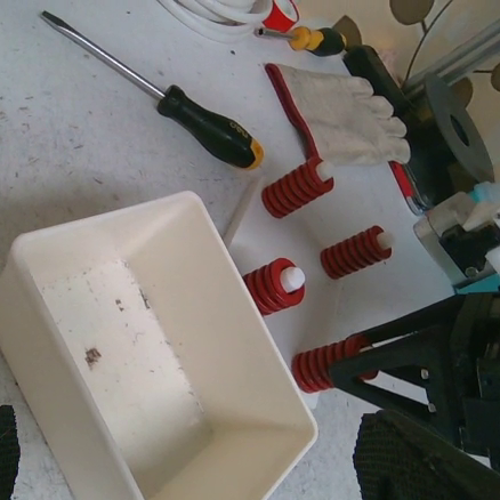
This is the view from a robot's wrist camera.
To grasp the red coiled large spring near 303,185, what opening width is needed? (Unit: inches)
The red coiled large spring near 303,185: about 1.1 in.

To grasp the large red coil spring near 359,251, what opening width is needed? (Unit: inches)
The large red coil spring near 359,251: about 1.1 in.

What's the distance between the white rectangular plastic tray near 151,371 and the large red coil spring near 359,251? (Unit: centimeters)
Close to 21.7 cm.

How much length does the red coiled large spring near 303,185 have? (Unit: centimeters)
My estimate is 6.3 cm.

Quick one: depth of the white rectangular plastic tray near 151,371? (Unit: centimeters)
Maybe 26.6 cm.

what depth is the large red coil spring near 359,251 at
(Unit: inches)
The large red coil spring near 359,251 sits about 15.0 in away.

